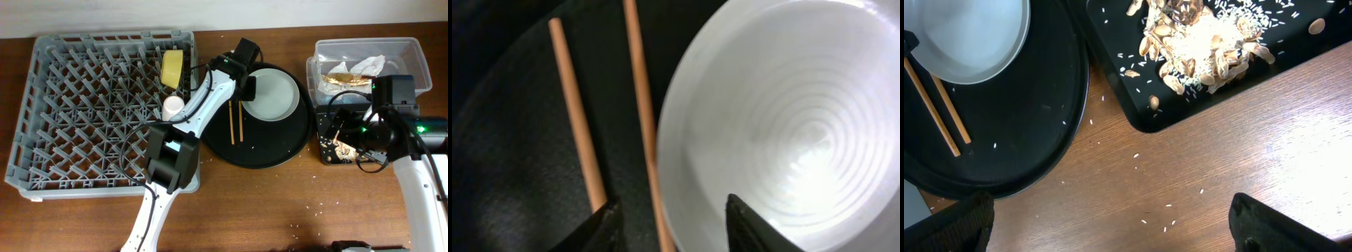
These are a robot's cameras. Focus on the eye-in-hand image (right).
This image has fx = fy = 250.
- Measure how far the black tray at [1112, 37] is from the gripper's fingertips. Give it in cm.
= 24.1
